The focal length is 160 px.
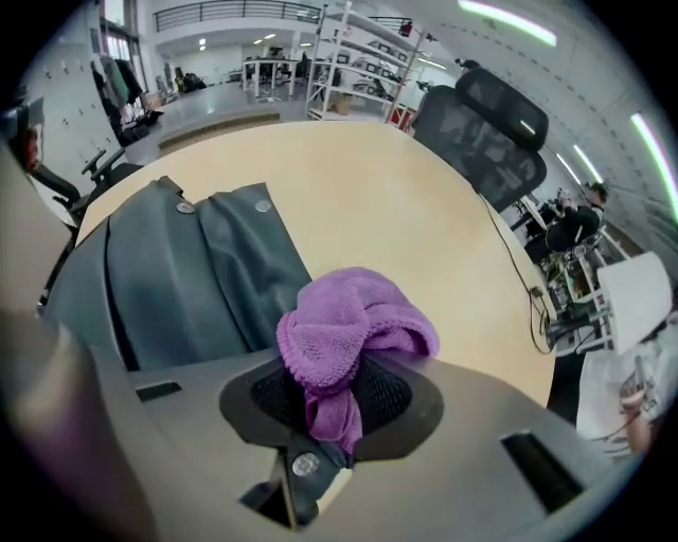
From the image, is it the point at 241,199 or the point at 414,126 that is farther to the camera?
the point at 414,126

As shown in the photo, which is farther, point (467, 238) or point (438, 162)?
point (438, 162)

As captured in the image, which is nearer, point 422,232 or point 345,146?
point 422,232

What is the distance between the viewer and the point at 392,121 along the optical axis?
266.2 centimetres

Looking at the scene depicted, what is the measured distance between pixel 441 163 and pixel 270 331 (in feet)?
2.185

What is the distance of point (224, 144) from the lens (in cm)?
24.2

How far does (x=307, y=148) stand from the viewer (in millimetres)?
275

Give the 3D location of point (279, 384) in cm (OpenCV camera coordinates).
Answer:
(-2.8, 5.8, 6.4)

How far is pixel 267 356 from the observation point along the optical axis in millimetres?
71

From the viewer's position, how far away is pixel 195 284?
0.106m

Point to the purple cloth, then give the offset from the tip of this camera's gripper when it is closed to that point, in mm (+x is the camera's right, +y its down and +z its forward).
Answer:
[350, 323], offset (15, -22, -23)

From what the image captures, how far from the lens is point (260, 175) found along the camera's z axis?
0.697 feet

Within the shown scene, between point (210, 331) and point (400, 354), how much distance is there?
0.429ft

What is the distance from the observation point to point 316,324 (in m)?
0.086

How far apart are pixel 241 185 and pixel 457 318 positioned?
34.4 cm

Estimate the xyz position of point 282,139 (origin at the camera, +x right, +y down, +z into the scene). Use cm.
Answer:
(-11.5, -27.1, 28.0)

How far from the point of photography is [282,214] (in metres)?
0.185

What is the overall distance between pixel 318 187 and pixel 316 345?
0.215m
